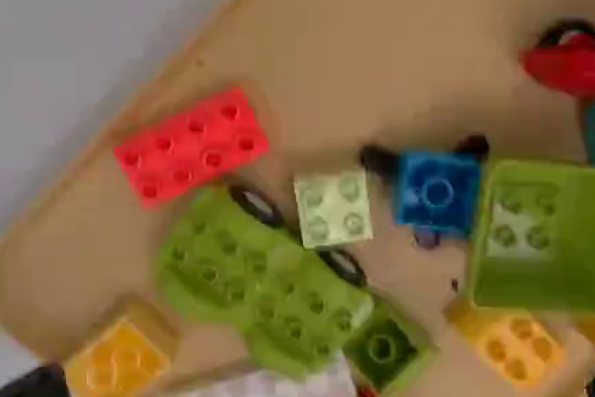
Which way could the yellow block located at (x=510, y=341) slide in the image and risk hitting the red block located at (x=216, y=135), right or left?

left

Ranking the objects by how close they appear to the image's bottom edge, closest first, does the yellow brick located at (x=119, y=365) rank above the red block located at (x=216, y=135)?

yes

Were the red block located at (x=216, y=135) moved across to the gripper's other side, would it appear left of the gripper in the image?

no

